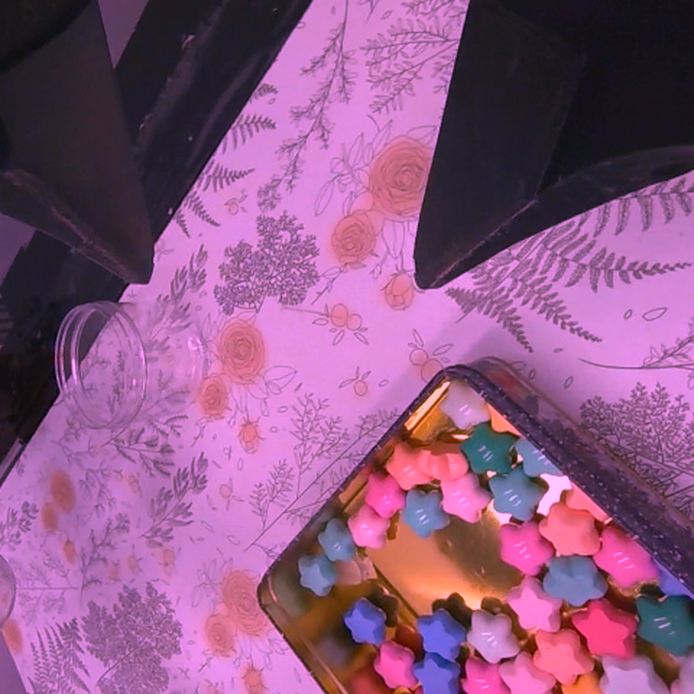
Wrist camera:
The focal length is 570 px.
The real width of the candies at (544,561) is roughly 21 millimetres.
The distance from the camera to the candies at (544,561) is 245 millimetres.
